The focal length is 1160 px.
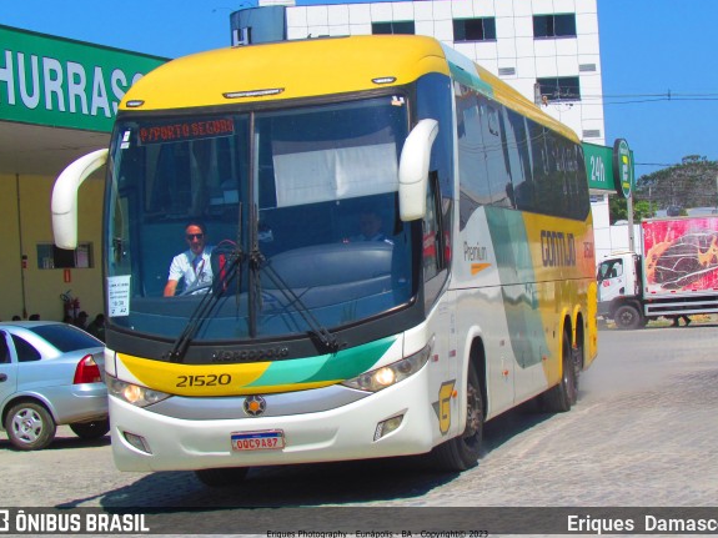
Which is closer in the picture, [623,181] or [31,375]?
[31,375]

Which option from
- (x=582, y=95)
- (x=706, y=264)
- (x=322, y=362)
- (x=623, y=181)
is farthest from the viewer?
(x=582, y=95)

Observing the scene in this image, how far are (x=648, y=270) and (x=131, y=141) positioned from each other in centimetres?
2986

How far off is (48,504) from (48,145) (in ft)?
39.6

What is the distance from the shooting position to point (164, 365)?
863cm

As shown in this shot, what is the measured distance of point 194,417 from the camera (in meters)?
8.58

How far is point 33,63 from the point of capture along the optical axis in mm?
18003

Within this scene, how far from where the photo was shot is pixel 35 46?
18.1 m

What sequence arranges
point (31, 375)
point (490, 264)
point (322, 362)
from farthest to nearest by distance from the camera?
point (31, 375), point (490, 264), point (322, 362)

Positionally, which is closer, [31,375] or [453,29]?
[31,375]

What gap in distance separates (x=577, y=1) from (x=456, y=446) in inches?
2211

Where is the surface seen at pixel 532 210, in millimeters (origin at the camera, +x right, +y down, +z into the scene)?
(1998, -676, 13358)

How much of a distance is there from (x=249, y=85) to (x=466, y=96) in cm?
241

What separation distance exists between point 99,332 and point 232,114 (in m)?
16.3

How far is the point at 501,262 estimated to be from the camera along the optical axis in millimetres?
11616

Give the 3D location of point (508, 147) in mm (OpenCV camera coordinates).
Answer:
(1592, -1287, 12327)

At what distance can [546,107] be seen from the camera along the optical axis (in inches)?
2190

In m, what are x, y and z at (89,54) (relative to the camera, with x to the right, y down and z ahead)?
(-4.50, -3.58, 19.36)

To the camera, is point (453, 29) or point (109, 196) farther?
point (453, 29)

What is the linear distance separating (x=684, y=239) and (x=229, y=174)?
29788mm

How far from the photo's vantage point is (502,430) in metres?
13.6

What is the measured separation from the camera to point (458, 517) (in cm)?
812

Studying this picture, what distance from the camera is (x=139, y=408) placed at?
877 cm
